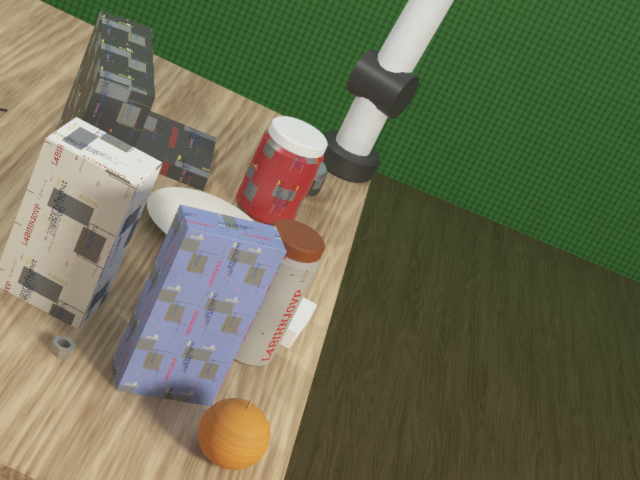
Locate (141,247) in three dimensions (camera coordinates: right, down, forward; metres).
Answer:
(-0.191, 0.008, 1.405)

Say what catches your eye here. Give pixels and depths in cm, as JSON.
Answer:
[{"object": "box", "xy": [197, 306], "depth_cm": 114.7}]

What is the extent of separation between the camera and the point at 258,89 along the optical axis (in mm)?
4098

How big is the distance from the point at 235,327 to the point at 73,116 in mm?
307

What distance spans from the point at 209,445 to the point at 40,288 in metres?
0.23

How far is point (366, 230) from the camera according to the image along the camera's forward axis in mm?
3814

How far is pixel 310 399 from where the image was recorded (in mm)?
2955

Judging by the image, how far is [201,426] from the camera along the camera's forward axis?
1135 millimetres

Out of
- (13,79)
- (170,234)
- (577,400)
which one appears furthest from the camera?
(577,400)

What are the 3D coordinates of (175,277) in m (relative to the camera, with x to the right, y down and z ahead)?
(-0.123, 0.032, 1.124)

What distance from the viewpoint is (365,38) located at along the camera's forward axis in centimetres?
400.8

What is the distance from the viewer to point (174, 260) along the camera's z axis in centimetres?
111.3

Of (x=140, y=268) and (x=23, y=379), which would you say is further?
(x=140, y=268)

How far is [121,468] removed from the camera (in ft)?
3.58

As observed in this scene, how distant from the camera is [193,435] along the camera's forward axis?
117.0cm

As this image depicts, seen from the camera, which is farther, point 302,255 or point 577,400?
point 577,400

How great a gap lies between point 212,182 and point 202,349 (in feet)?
1.52

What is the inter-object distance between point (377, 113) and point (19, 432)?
81.1 cm
